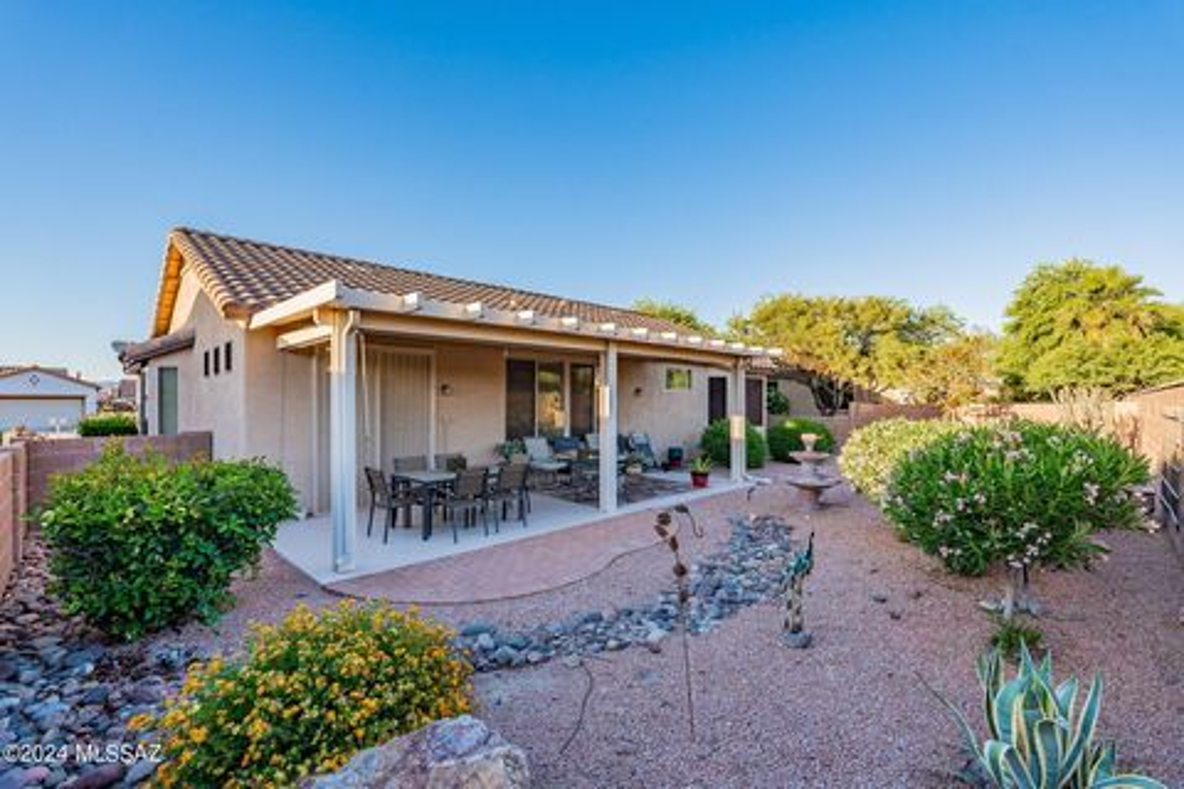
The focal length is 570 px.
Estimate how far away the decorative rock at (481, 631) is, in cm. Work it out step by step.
Edges: (461, 627), (496, 635)
Actual size ≈ 29.4 cm
Apparent size = √((496 - 461)² + (635 - 627)²) = 36 px
Distance from the camera = focal length · actual size / apparent size = 570 · 29.4 / 36 = 465.5 cm
